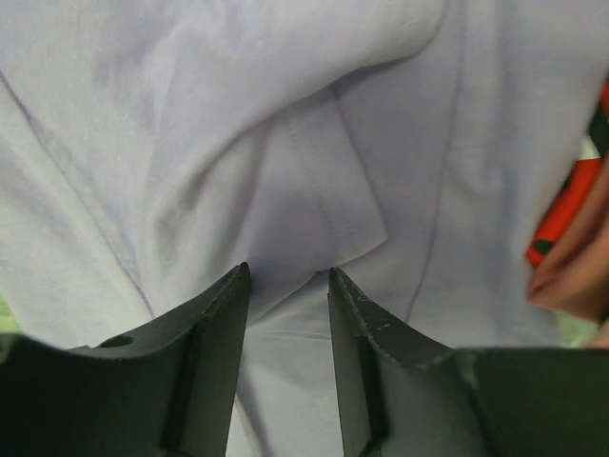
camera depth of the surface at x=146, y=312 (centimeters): 17.6
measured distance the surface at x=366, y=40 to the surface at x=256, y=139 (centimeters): 5.6
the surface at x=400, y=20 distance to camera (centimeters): 13.6
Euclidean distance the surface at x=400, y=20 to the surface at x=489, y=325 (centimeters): 14.0
